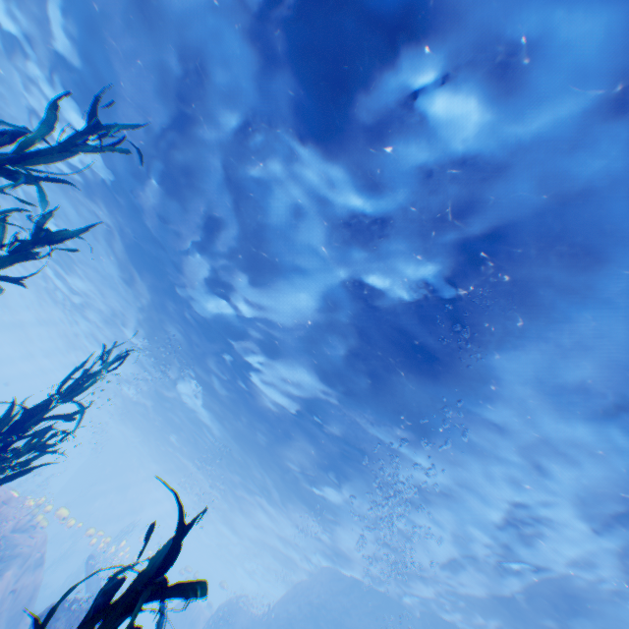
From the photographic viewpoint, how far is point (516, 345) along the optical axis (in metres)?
7.12

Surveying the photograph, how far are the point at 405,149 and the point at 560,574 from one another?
1382cm

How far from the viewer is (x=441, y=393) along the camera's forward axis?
900 cm

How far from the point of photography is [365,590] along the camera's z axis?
20031 millimetres

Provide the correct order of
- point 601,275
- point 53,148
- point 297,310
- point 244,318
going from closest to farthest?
point 53,148
point 601,275
point 297,310
point 244,318

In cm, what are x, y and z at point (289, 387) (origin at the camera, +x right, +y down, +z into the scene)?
(-106, 308, 1325)

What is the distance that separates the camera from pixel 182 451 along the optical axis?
28.9 m

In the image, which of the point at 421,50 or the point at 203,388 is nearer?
the point at 421,50

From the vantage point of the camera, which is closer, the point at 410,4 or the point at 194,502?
the point at 410,4

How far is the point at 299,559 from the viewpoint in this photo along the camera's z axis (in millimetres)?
26359

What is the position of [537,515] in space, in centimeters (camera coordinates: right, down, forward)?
(668, 603, 944)

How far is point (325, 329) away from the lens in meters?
10.2

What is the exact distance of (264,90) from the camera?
23.7 ft

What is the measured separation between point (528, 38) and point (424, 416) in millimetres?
8932

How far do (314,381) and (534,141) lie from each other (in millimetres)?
9500

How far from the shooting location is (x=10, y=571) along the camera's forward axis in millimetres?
11203

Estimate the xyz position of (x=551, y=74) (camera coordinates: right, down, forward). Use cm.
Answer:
(356, -360, 471)

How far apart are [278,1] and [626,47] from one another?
5.84m

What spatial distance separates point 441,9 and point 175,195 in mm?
8975

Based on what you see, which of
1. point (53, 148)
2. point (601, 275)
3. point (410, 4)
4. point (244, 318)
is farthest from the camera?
point (244, 318)

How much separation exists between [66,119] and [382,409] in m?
15.9

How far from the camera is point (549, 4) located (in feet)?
14.4

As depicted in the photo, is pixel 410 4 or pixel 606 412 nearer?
pixel 410 4
